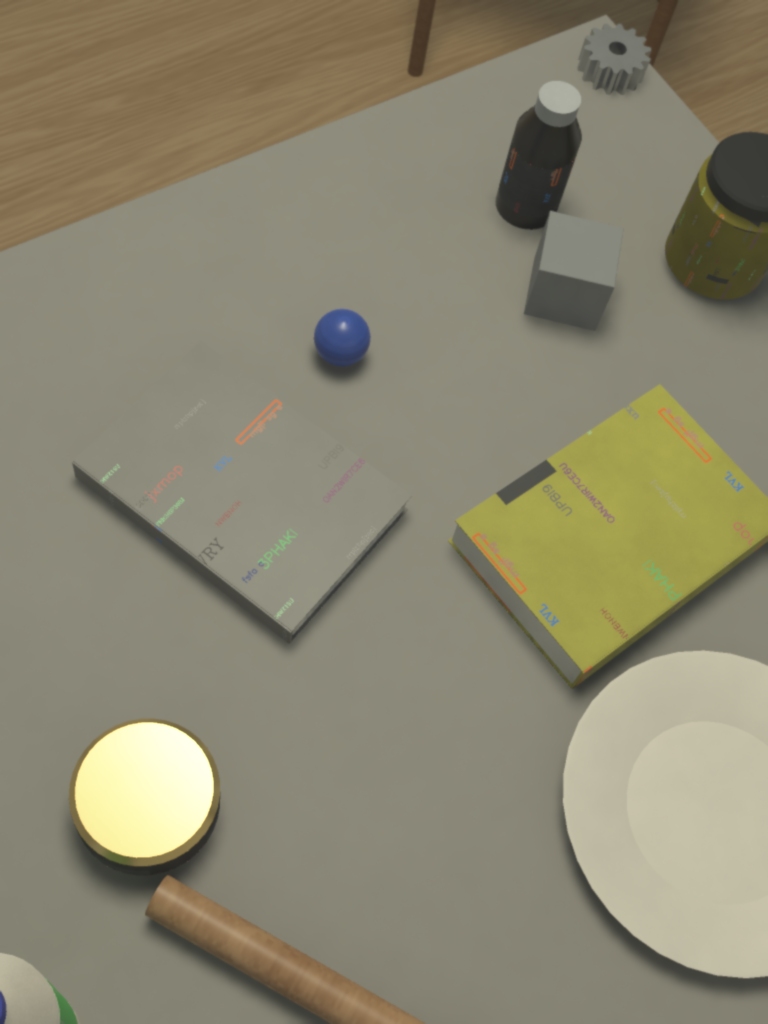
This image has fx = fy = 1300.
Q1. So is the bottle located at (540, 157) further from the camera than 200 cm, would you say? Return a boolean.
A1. False

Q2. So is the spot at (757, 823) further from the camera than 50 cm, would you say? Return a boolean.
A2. True

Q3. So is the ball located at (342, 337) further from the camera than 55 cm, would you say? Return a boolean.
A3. True

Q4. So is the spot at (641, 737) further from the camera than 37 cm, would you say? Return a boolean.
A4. True

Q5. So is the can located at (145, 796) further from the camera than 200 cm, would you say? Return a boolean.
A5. False

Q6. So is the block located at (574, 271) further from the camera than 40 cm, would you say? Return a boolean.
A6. True

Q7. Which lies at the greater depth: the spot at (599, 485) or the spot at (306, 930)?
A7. The spot at (599, 485).

